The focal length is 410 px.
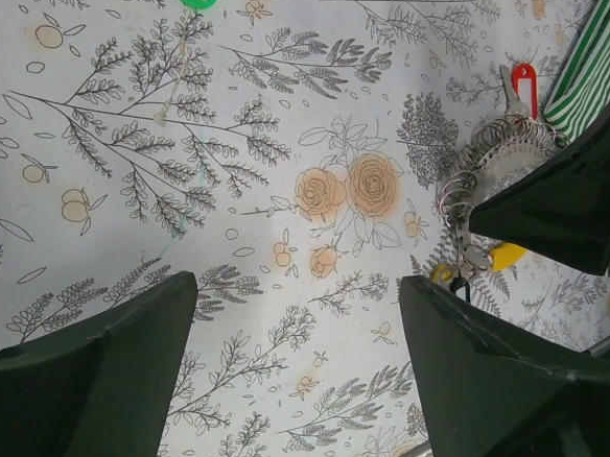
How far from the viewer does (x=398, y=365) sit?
26.4 cm

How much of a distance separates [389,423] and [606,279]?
0.313 metres

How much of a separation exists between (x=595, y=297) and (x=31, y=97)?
1.604ft

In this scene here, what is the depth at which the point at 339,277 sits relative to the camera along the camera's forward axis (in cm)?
23.7

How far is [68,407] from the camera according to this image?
0.229ft

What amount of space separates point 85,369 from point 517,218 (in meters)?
0.250

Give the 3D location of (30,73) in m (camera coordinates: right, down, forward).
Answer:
(-0.107, -0.060, 0.157)

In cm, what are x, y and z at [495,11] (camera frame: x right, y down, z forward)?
(14.6, -16.6, 30.8)

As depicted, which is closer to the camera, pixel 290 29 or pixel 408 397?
pixel 290 29

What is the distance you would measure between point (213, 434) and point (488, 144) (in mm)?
269

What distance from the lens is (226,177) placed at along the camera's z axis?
7.86 inches

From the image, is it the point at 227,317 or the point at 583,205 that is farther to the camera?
the point at 583,205

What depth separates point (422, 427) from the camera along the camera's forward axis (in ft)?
0.911

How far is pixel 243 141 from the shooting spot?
0.669 feet

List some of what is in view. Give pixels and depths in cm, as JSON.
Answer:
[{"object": "red key", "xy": [523, 81], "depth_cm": 32.7}]

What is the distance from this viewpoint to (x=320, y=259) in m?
0.230

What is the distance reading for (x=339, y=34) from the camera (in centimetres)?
23.3
